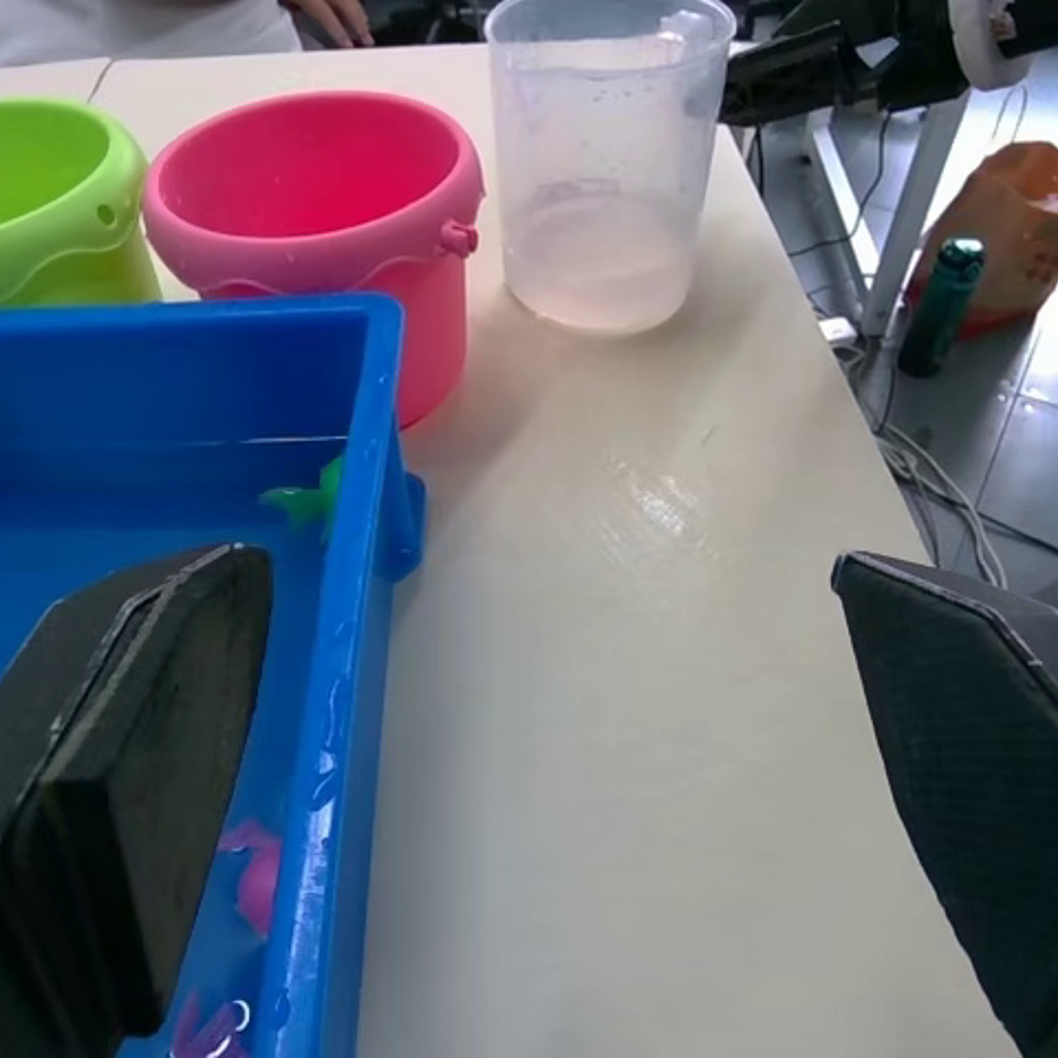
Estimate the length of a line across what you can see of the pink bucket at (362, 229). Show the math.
Real span ≈ 12.0 cm
Edges: (198, 125), (464, 295)
Apparent span = sqrt((464 - 198)^2 + (295 - 125)^2) = 316 px
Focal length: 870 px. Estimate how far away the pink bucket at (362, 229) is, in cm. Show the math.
Depth = focal length * real span / apparent span = 870 * 12.0 / 316 = 33.0 cm
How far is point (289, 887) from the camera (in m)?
0.151
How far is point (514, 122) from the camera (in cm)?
34.1
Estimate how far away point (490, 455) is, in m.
0.345
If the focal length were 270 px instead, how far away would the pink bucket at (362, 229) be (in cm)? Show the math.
Depth = focal length * real span / apparent span = 270 * 12.0 / 316 = 10.3 cm
